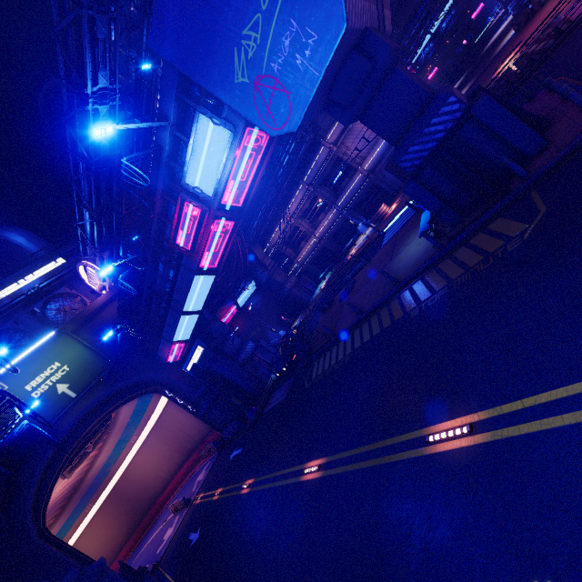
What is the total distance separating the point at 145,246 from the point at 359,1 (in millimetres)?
15417

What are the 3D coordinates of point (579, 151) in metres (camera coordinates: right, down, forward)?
(8.39, -4.06, 8.46)

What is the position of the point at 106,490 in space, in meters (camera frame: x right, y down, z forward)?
(-27.33, 29.62, 43.19)

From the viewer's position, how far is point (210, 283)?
64.1 feet

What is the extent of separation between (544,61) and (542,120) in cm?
897

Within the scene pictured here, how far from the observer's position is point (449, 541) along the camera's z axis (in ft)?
16.6

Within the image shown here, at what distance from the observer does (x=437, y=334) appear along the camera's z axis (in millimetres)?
9086

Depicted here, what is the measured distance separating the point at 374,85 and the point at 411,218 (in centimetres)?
989

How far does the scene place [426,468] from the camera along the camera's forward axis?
6.41 metres

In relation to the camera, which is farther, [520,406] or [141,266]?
[141,266]

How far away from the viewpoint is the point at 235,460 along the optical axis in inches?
867

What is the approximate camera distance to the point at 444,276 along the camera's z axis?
11.0 meters

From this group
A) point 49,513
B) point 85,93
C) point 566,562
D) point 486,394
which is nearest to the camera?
point 566,562

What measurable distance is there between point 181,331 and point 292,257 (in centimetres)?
2058

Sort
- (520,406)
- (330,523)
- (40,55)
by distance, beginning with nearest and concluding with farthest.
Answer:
1. (520,406)
2. (330,523)
3. (40,55)

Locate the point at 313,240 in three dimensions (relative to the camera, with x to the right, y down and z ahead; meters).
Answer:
(2.82, -6.38, 36.78)

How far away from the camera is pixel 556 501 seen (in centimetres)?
412

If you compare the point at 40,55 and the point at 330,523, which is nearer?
the point at 330,523

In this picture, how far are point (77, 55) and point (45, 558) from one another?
1233 inches

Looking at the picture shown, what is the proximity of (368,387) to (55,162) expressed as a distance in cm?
5688

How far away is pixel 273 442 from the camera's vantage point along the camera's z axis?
1673 centimetres

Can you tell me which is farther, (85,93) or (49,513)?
(49,513)

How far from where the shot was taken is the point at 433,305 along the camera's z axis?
410 inches
